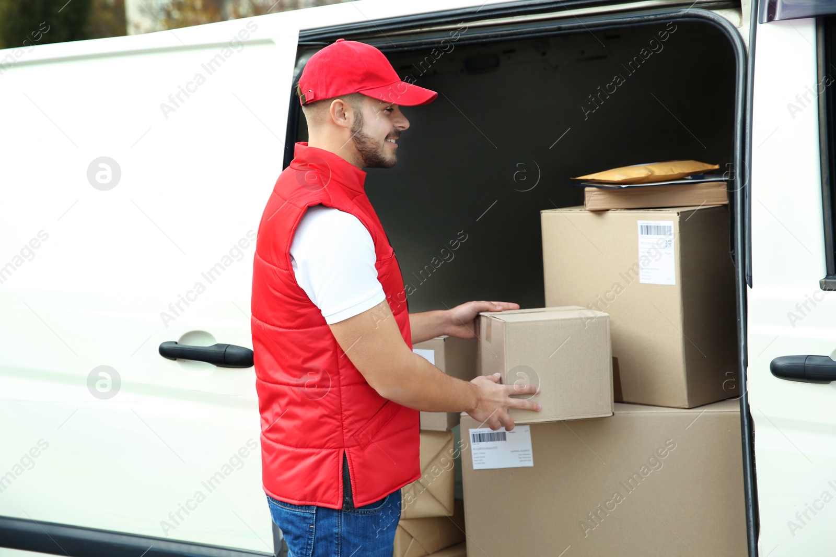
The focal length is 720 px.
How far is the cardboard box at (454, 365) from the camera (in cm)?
201.0
